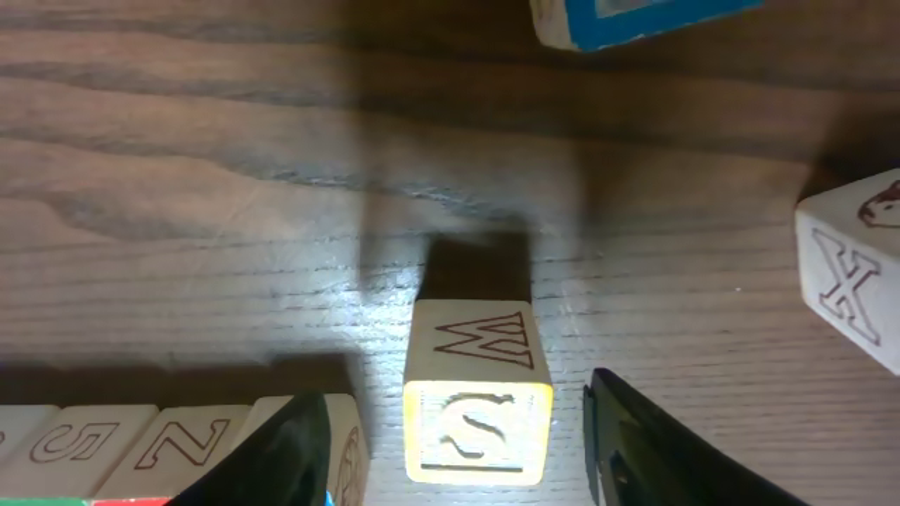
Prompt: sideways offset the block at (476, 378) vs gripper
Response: Right by 0.006 m.

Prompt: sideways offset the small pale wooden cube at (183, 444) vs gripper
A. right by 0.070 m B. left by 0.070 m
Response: B

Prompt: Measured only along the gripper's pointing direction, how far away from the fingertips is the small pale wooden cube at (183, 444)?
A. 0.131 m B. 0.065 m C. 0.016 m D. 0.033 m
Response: C

